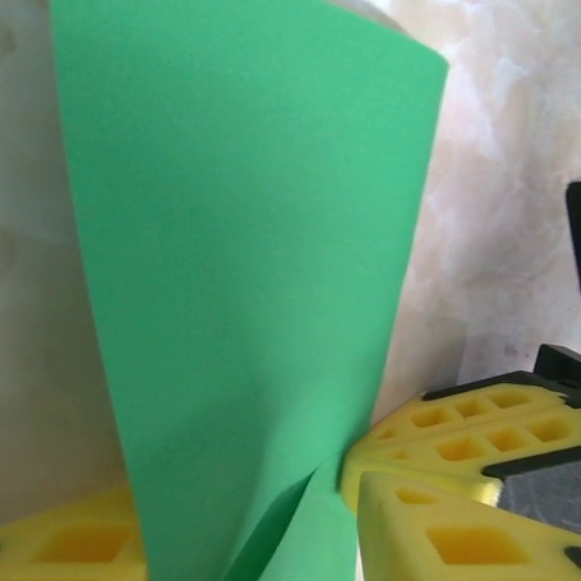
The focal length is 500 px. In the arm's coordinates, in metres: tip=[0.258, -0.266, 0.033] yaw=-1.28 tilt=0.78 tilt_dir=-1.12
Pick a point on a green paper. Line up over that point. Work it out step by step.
Green paper: at (249, 139)
Spot straight below the gripper: (250, 473)
Gap right in the image ≈ 0.002 m
Gap up in the image ≈ 0.063 m
Image right, in the arm's axes = (cos(yaw), sin(yaw)) = (cos(-1.28), sin(-1.28)) = (0.287, -0.958)
Image up, in the arm's axes = (-sin(yaw), cos(yaw)) = (0.958, 0.287)
Move = gap right × image right + gap up × image up = 0.002 × (0.287, -0.958) + 0.063 × (0.958, 0.287) = (0.061, 0.016) m
Target = tip + move = (0.258, -0.266) + (0.061, 0.016) = (0.319, -0.250) m
Length of the move = √(0.061² + 0.016²) = 0.063 m
Lined up already (within 0.02 m)? 0.063 ≥ 0.02, so no
